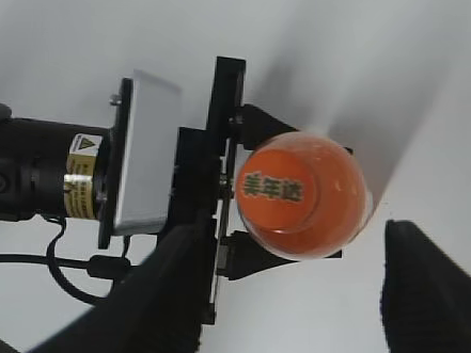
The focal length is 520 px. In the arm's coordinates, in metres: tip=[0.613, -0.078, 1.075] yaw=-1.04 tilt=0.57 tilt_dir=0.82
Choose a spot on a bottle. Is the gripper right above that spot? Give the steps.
Bottle: pixel (303, 198)
Spot straight below the gripper: (333, 241)
Gap right in the picture ~ -0.007 m
Gap up in the picture ~ 0.017 m
Picture right, in the arm's axes = (cos(yaw), sin(yaw)) = (cos(-1.04), sin(-1.04)) = (0.506, -0.862)
Picture up, in the arm's axes = (-sin(yaw), cos(yaw)) = (0.862, 0.506)
Move = gap right * picture right + gap up * picture up = -0.007 * (0.506, -0.862) + 0.017 * (0.862, 0.506) = (0.011, 0.015) m
Target = tip + move = (0.613, -0.078) + (0.011, 0.015) = (0.624, -0.063) m
Length of the move = sqrt(0.011**2 + 0.015**2) = 0.019 m
Lined up (within 0.02 m)? 0.019 < 0.02, so yes
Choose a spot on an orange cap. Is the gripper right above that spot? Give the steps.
Orange cap: pixel (278, 186)
Spot straight below the gripper: (333, 241)
Gap right in the picture ~ -0.016 m
Gap up in the picture ~ 0.022 m
Picture right, in the arm's axes = (cos(yaw), sin(yaw)) = (cos(-1.04), sin(-1.04)) = (0.506, -0.862)
Picture up, in the arm's axes = (-sin(yaw), cos(yaw)) = (0.862, 0.506)
Move = gap right * picture right + gap up * picture up = -0.016 * (0.506, -0.862) + 0.022 * (0.862, 0.506) = (0.011, 0.025) m
Target = tip + move = (0.613, -0.078) + (0.011, 0.025) = (0.624, -0.053) m
Length of the move = sqrt(0.011**2 + 0.025**2) = 0.027 m
Lined up (within 0.02 m)? 0.027 >= 0.02, so no
